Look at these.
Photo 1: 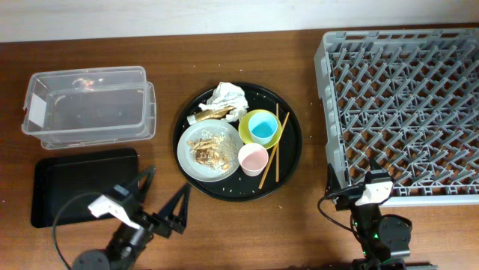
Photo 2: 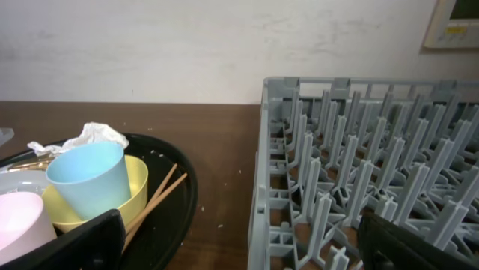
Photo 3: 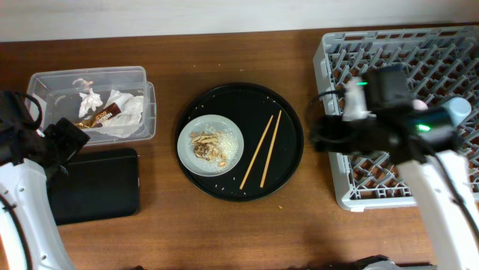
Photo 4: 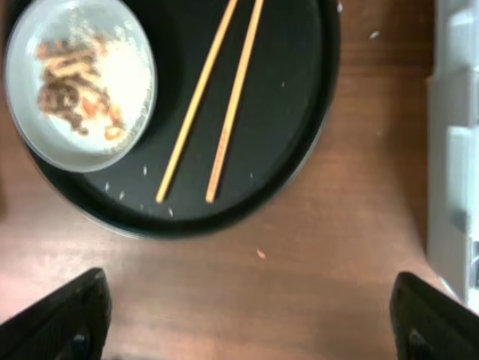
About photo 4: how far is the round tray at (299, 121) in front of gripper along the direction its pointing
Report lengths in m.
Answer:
0.247 metres
